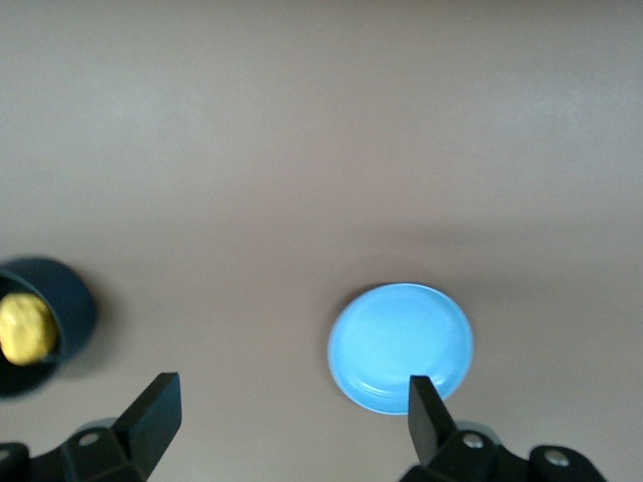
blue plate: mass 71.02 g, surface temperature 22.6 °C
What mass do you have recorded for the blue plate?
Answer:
71.02 g
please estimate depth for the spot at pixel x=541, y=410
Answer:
580 millimeters
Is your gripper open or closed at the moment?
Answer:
It is open.
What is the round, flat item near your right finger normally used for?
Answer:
It is normally used for serving or holding food.
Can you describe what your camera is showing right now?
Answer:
Two black gripper fingers reach over a plain light surface with a bright blue plate on the right and a dark cup lying on its side with something yellow inside it on the left.
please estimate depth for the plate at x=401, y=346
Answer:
551 millimeters
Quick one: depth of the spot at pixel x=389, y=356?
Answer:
554 millimeters
